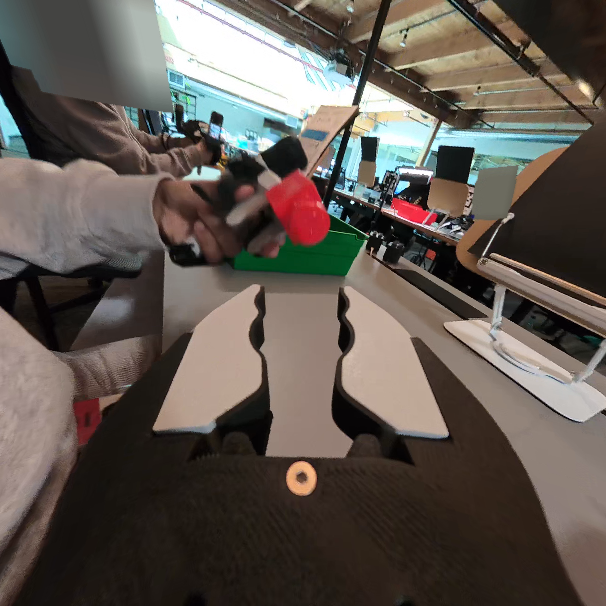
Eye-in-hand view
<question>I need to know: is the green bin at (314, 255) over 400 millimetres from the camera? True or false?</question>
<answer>True.</answer>
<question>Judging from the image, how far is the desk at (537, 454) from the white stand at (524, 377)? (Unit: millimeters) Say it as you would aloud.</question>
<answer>One hundred sixty-five millimetres.</answer>
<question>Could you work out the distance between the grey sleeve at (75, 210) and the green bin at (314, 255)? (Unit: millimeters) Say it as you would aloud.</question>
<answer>Three hundred sixty-nine millimetres.</answer>
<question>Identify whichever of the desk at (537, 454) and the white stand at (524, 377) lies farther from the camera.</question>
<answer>The white stand.</answer>
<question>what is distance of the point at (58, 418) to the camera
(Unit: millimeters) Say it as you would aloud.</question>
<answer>One hundred eighty-nine millimetres.</answer>
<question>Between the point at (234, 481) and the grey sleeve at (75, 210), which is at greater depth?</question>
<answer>The grey sleeve at (75, 210).</answer>
